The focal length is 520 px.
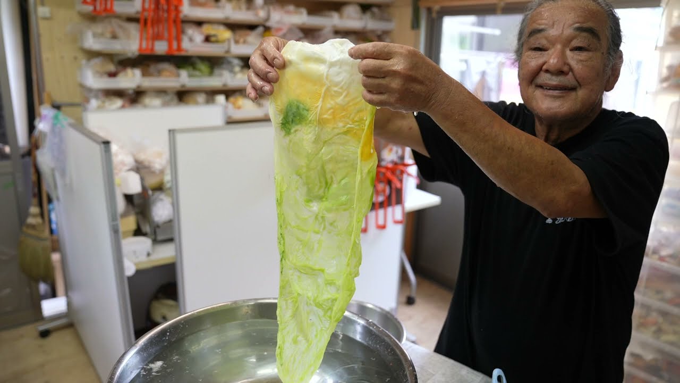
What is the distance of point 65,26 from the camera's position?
331cm

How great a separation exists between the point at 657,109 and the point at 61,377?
322 centimetres

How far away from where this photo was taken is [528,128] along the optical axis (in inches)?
53.5

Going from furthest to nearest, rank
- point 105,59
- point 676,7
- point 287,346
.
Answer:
point 105,59
point 676,7
point 287,346

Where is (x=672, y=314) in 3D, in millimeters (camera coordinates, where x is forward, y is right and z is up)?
(2307, 1490, -551)

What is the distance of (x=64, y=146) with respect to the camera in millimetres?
2635

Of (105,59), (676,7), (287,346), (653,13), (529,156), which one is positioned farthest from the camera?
(105,59)

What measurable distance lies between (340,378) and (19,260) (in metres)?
2.90

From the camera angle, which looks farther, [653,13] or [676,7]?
[653,13]

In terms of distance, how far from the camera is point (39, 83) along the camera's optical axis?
11.2 feet

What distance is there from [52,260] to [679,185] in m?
3.45

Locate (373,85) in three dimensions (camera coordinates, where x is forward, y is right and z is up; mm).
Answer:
(858, 55, 176)

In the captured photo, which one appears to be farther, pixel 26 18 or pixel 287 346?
pixel 26 18

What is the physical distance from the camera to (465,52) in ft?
12.7

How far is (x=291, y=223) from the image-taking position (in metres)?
1.07

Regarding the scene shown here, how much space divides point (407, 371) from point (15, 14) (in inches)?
150

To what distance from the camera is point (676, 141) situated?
2.19 meters

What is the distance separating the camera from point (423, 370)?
4.17ft

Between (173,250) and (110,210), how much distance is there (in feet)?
1.74

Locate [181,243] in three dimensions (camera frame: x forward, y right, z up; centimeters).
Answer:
(221, -68, -22)

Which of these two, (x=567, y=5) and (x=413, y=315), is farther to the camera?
(x=413, y=315)

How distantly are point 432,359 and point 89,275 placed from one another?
197 centimetres

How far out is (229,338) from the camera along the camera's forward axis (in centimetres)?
119
